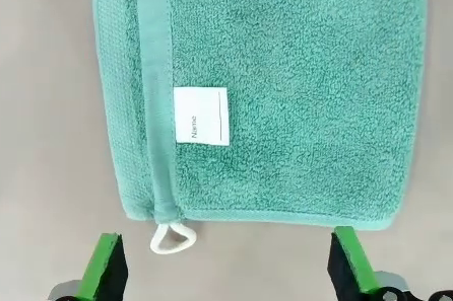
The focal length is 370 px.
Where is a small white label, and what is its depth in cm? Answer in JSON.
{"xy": [200, 106], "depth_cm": 20.6}
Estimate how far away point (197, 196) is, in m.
0.224
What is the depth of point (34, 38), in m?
0.196
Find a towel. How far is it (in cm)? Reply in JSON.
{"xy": [259, 12], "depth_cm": 18.7}
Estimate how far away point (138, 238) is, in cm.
24.0
